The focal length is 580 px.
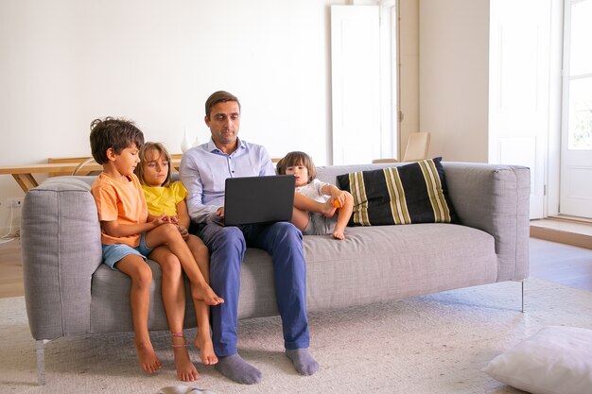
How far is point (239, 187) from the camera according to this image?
2.09 metres

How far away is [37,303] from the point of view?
193 cm

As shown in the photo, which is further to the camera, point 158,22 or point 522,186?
point 158,22

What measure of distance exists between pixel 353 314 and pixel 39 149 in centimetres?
398

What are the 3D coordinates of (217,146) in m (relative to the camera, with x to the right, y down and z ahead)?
(-0.35, -0.22, 2.54)

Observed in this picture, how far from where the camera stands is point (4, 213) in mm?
5371

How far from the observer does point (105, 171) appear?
2.20 metres

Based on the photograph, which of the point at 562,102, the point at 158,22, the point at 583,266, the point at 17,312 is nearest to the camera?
the point at 17,312

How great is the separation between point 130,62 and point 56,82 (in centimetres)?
71

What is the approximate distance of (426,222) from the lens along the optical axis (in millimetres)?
2727

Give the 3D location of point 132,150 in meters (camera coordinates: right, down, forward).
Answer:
(-0.62, -0.18, 2.19)

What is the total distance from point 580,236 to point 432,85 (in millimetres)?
2044

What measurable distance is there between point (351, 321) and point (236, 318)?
0.67 m

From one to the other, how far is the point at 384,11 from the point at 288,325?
5057 mm

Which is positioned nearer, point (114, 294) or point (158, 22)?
point (114, 294)

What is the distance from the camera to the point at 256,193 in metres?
2.14

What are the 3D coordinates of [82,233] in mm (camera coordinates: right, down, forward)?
(-725, 125, 1971)

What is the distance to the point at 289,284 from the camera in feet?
6.84

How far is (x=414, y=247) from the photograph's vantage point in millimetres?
2398

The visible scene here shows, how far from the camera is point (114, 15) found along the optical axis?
18.2ft

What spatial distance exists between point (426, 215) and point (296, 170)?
664mm

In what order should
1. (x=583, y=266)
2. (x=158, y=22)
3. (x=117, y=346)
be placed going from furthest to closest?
(x=158, y=22) → (x=583, y=266) → (x=117, y=346)

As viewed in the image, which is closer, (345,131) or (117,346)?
(117,346)
